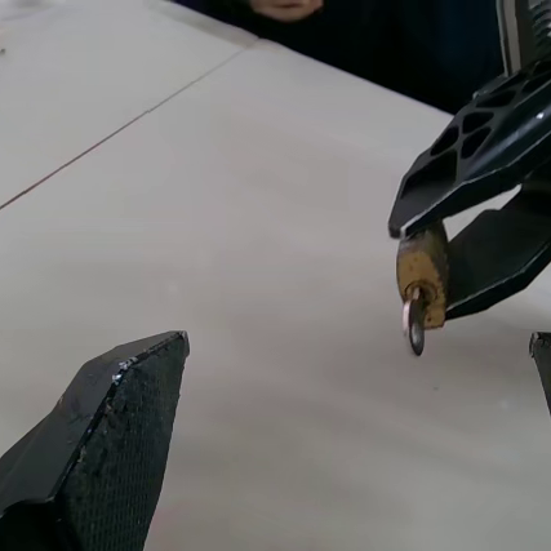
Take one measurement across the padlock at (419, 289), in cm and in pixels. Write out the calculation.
Actual size: about 1.1 cm
Endpoints: (398, 289), (447, 289)
Apparent size = 447 - 398 = 49 px
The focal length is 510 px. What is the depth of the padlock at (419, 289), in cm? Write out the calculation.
Depth = focal length * actual size / apparent size = 510 * 1.1 / 49 = 11.4 cm
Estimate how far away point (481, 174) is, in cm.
11.3
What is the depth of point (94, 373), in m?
0.074
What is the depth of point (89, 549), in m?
0.061
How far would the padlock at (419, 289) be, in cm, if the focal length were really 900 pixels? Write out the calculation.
Depth = focal length * actual size / apparent size = 900 * 1.1 / 49 = 20.2 cm
